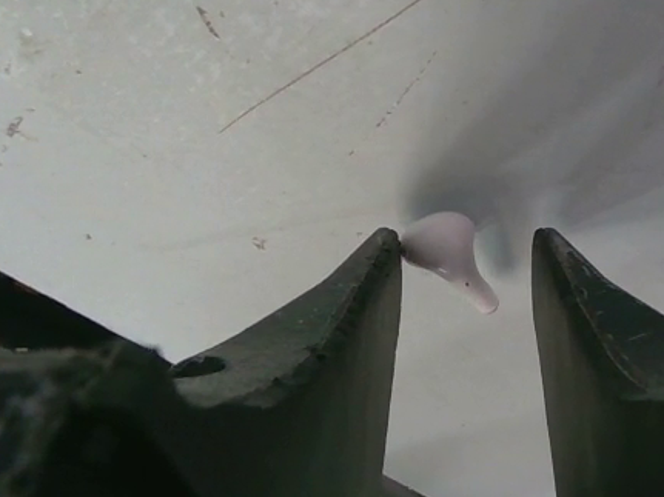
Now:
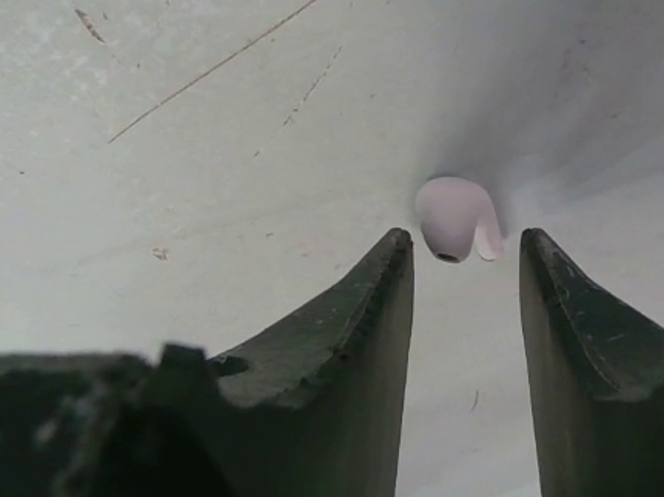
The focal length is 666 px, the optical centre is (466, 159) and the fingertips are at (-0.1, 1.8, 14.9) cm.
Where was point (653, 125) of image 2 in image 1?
out of view
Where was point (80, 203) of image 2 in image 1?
[191, 189]
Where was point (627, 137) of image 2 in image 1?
out of view
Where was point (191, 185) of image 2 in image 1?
[290, 179]
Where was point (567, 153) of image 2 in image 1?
[660, 175]
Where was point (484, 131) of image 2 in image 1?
[577, 145]
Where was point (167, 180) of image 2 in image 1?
[268, 173]
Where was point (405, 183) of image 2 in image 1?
[495, 193]
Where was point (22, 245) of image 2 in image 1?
[141, 223]
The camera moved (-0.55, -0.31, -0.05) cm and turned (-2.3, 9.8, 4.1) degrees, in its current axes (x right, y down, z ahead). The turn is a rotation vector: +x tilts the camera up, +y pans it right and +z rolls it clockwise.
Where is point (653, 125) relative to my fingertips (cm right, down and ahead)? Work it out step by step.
Match in image 1: out of view, so can't triangulate
Depth by eye: about 14.2 cm
Right of the camera = (x - centre x) * depth / focal length = (653 - 466) * 14.2 / 666 = 4.0 cm
Down from the camera = (y - centre y) * depth / focal length = (125 - 159) * 14.2 / 666 = -0.7 cm
From the fingertips = (right, down, depth) - fingertips = (4.0, -0.7, 14.2) - (-0.1, 1.8, 14.9) = (4.1, -2.5, -0.7) cm
Would closing now pinch that exact spot? no
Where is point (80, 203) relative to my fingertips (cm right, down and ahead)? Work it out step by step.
Match in image 1: (191, 189)
Lens distortion: small, but the point shifts too little to triangulate reliably
Depth by eye: about 14.1 cm
Right of the camera = (x - centre x) * depth / focal length = (80 - 466) * 14.1 / 666 = -8.2 cm
Down from the camera = (y - centre y) * depth / focal length = (203 - 159) * 14.1 / 666 = 0.9 cm
From the fingertips = (right, down, depth) - fingertips = (-8.2, 0.9, 14.1) - (-0.1, 1.8, 14.9) = (-8.1, -0.9, -0.8) cm
Would closing now pinch that exact spot? no
